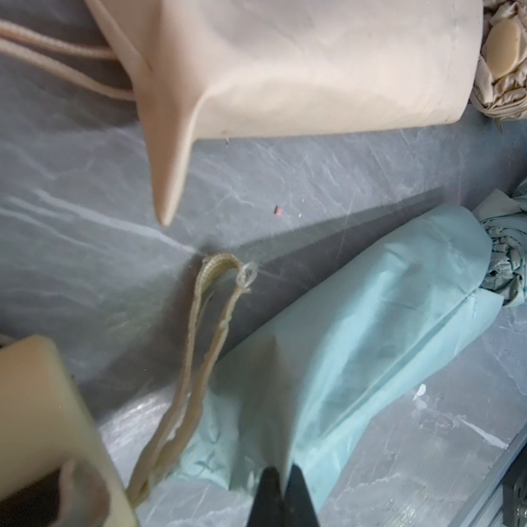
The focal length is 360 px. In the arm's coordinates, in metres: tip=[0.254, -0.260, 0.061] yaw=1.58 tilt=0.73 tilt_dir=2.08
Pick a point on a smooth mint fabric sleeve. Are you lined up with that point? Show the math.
Smooth mint fabric sleeve: pixel (338, 345)
Where the gripper would land if lowered straight down: (224, 431)
Gap right in the picture ≈ 0.035 m
Gap up in the picture ≈ 0.026 m
Picture right, in the arm's axes = (cos(yaw), sin(yaw)) = (cos(1.58), sin(1.58)) = (-0.009, 1.000)
Picture up, in the arm's axes = (-sin(yaw), cos(yaw)) = (-1.000, -0.009)
Move = gap right × picture right + gap up × picture up = 0.035 × (-0.009, 1.000) + 0.026 × (-1.000, -0.009) = (-0.026, 0.035) m
New position = tip + move = (0.254, -0.260) + (-0.026, 0.035) = (0.228, -0.225) m
Length of the move = √((-0.026)² + 0.035²) = 0.044 m
Lined up (within 0.02 m)? 0.044 ≥ 0.02, so no
